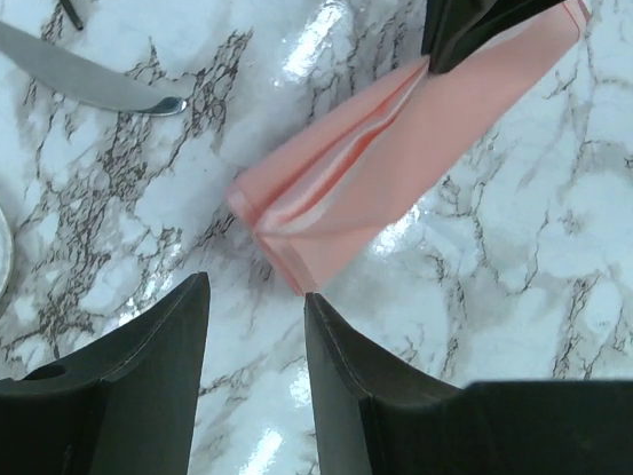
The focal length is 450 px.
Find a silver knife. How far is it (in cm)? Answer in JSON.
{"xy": [69, 74], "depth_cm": 24.8}
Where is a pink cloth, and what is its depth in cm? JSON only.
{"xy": [347, 177], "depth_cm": 20.9}
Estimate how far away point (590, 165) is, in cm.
28.9
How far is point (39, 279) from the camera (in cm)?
24.7
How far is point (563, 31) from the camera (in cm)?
26.7
